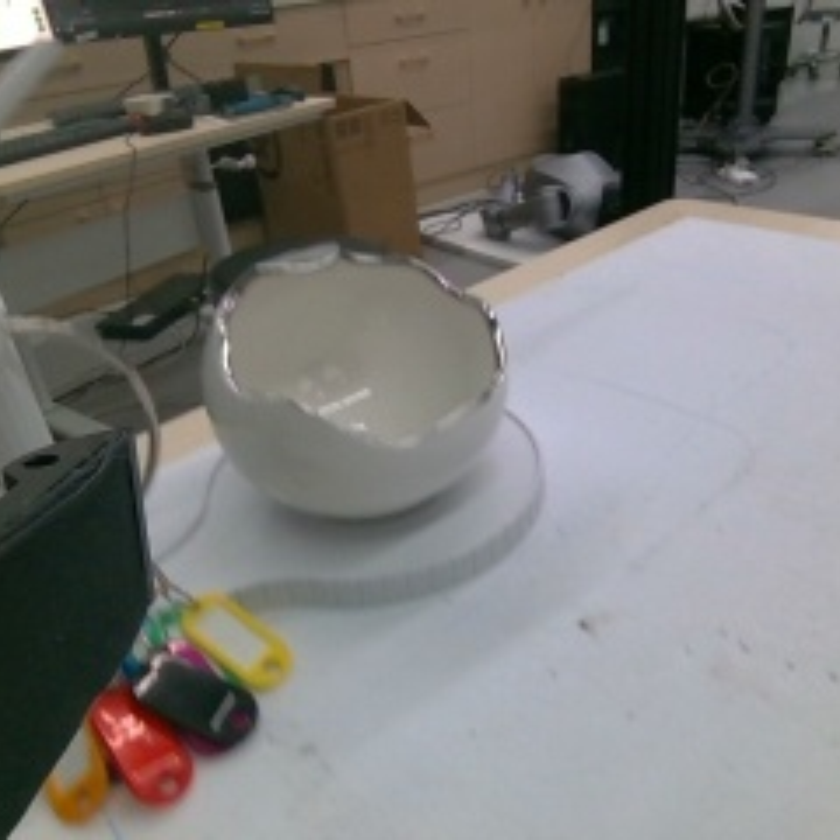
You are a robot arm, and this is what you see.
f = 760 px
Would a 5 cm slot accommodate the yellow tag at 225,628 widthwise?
yes
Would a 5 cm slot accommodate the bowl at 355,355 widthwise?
no
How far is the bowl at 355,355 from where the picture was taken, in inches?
15.3 in
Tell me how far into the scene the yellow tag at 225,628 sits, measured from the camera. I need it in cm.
30.2 cm
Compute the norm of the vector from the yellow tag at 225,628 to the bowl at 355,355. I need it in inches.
5.9 in
